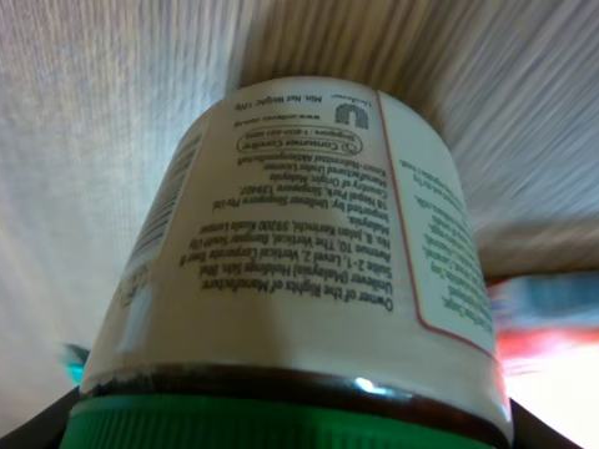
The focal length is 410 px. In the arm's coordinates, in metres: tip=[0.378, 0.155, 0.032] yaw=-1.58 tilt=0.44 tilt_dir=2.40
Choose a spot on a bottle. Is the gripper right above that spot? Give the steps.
Bottle: pixel (296, 336)
Spot straight below the gripper: (330, 246)
Offset right in the image: about 0.008 m (measured in the arm's xy plane; from this camera angle, the point appears left of the landing spot)
Offset up in the image: about 0.050 m (measured in the arm's xy plane; from this camera angle, the point appears below the landing spot)
Image right, in the arm's axes = (cos(yaw), sin(yaw)) = (cos(-1.58), sin(-1.58)) = (-0.009, -1.000)
Image up, in the arm's axes = (-sin(yaw), cos(yaw)) = (1.000, -0.009)
Move = offset right * image right + offset up * image up = 0.008 * (-0.009, -1.000) + 0.050 * (1.000, -0.009) = (0.050, -0.008) m
New position = tip + move = (0.378, 0.155) + (0.050, -0.008) = (0.428, 0.147) m
Length of the move = sqrt(0.050^2 + (-0.008)^2) = 0.051 m
Lined up (within 0.02 m)? 0.051 >= 0.02, so no
